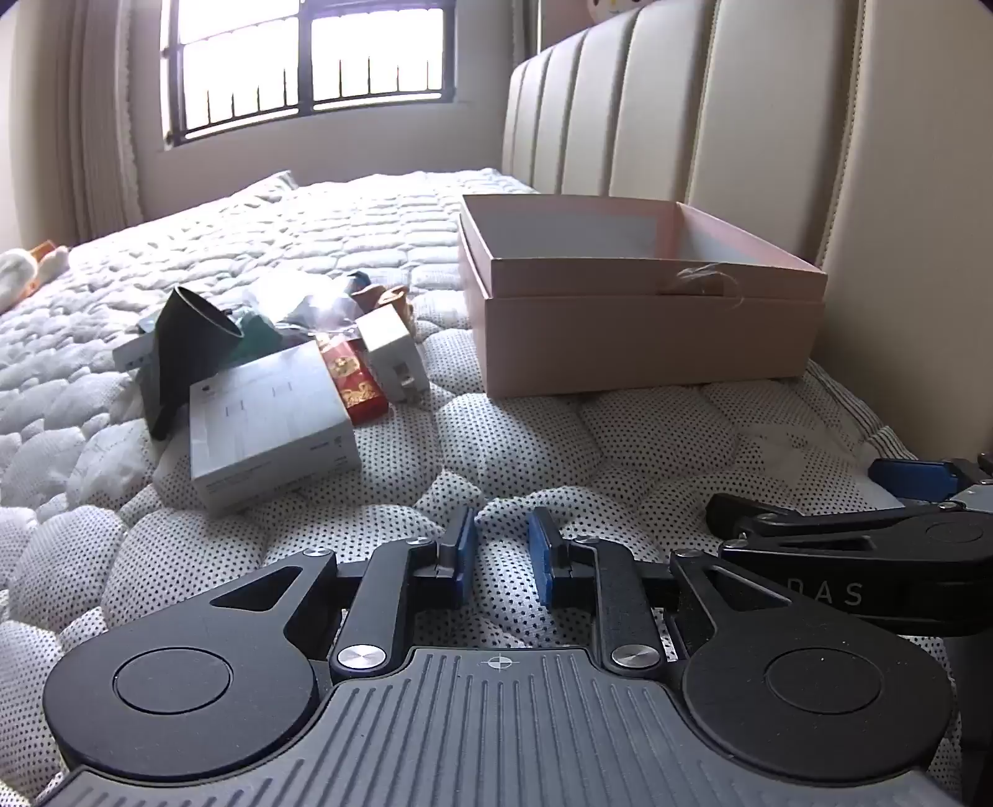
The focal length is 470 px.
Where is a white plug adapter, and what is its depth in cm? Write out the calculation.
Position in the image: (391, 352)
Edges: (369, 364), (415, 345)
Apparent span = √((415 − 369)² + (364 − 345)²) = 50 px
Real span ≈ 2.4 cm
Depth = focal length × real span ÷ apparent span = 470 × 2.4 ÷ 50 = 22.6 cm
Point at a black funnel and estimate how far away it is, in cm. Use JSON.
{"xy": [187, 347], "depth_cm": 19.5}
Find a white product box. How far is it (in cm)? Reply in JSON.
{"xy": [272, 423], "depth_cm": 17.2}
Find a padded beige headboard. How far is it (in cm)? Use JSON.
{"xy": [775, 125], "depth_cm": 26.5}
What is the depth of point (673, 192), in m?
0.423
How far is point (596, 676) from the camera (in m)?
0.057
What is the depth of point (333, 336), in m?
0.241
